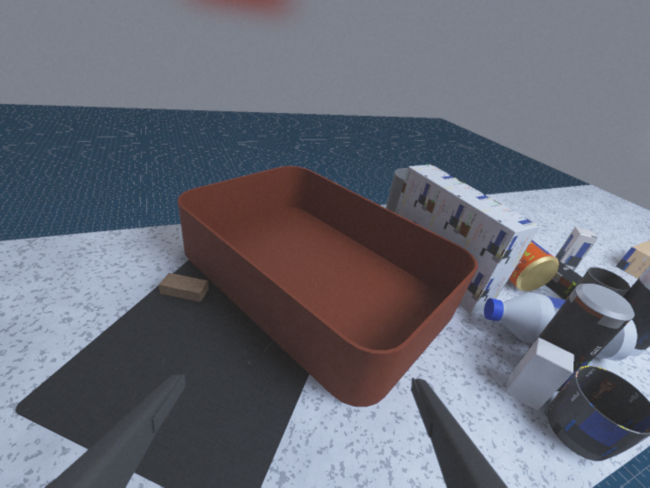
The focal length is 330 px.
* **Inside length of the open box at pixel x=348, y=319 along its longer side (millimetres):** 378
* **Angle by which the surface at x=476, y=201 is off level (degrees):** 2
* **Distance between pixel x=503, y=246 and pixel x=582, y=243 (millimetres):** 269
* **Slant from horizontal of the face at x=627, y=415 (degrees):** 87
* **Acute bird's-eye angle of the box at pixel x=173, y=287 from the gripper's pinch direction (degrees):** 8
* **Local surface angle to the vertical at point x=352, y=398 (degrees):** 0
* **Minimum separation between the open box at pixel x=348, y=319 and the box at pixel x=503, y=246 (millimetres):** 9
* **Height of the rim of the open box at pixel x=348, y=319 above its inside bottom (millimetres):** 87
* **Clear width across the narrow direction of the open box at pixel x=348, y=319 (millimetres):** 250
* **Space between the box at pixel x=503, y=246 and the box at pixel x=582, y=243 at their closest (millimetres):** 203
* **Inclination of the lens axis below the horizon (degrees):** 34
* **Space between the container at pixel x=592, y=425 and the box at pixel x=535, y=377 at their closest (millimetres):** 6
